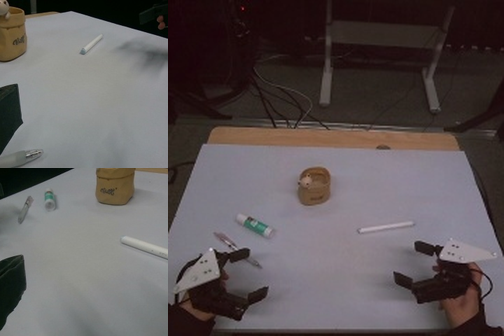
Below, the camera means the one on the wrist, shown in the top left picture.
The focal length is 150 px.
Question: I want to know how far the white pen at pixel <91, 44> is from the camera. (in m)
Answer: Depth: 0.373 metres.

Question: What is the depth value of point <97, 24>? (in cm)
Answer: Maybe 56.8 centimetres.

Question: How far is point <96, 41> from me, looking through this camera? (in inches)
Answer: About 15.8 inches.

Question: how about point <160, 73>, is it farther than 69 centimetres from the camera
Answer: no

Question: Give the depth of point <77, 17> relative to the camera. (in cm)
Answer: Approximately 62.5 centimetres.

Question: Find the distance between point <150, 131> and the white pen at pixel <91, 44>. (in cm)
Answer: Just about 24.8 centimetres.

